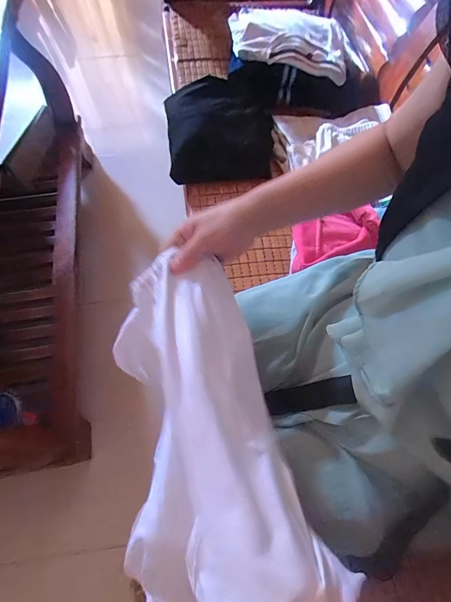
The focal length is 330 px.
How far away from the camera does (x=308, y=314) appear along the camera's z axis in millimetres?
415

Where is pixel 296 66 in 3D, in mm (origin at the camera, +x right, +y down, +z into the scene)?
(163, -530, 752)

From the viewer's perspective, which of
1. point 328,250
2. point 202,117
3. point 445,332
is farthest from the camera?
point 202,117

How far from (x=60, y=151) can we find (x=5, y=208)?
0.818 feet

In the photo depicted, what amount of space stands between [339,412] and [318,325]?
10.8 cm

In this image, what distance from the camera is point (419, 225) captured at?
191 mm

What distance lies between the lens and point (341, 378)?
0.34 metres

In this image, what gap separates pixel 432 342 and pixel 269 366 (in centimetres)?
27.3

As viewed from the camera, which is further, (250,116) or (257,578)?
(250,116)

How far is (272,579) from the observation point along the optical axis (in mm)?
236

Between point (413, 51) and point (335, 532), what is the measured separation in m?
0.91

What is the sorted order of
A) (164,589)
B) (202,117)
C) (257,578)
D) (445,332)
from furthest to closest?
(202,117)
(164,589)
(257,578)
(445,332)

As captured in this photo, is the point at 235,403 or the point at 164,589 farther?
the point at 164,589

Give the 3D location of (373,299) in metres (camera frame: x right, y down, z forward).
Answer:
(0.097, 0.000, 0.209)

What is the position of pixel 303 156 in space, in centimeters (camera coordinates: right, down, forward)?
(16.9, -30.6, 69.6)

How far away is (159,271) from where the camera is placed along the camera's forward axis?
1.211 ft

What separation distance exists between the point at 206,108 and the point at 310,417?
0.66m

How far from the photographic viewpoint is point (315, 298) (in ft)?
1.38

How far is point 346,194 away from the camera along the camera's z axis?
385 millimetres

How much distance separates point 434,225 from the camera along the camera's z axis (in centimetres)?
18.5

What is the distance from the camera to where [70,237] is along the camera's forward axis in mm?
938

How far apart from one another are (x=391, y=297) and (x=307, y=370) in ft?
0.73

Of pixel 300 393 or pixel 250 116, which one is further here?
pixel 250 116
